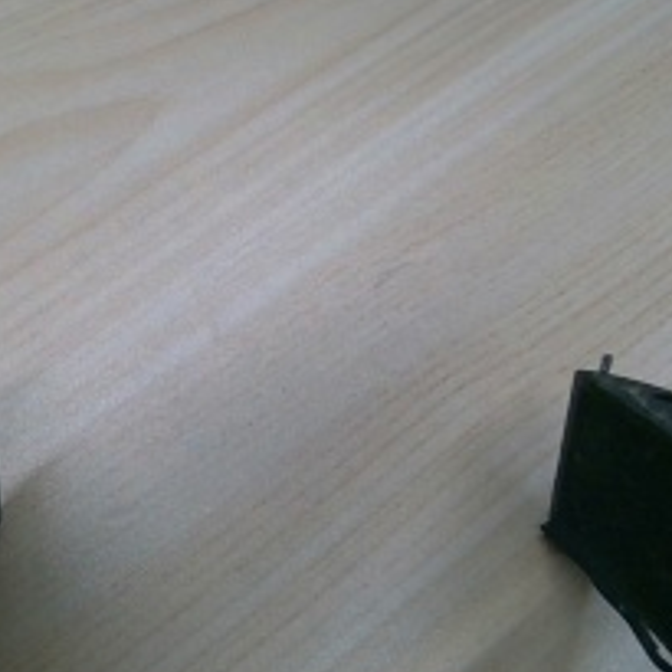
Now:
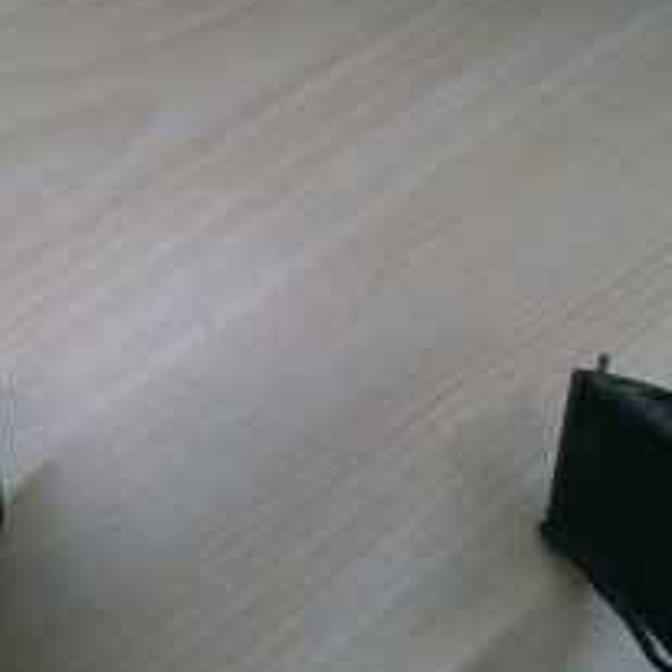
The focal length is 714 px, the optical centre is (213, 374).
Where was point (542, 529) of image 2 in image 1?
[546, 530]
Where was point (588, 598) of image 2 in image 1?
[593, 600]
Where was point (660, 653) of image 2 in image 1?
[665, 656]
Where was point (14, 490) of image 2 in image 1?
[17, 491]
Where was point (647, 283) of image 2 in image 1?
[653, 284]
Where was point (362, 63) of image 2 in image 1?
[366, 63]
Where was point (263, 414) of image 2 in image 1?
[269, 416]
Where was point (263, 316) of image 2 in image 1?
[268, 317]
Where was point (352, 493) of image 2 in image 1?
[358, 495]
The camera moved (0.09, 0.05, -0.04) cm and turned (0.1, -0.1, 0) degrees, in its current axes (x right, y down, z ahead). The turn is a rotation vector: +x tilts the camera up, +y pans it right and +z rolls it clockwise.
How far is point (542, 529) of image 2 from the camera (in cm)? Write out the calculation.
Match in image 1: (546, 530)
Lens distortion: small
Corrected for the turn = (546, 530) rotated by (-0.1, 0.1, 0) degrees = (548, 531)
Disparity in x = 548 - 542 = 6 px, too small to triangulate
Depth ≈ 10.2 cm
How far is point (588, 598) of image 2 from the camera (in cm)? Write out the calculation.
Match in image 1: (593, 600)
Lens distortion: small
Corrected for the turn = (593, 600) rotated by (-0.1, 0.1, 0) degrees = (595, 602)
Disparity in x = 595 - 588 = 7 px, too small to triangulate
Depth ≈ 9.7 cm
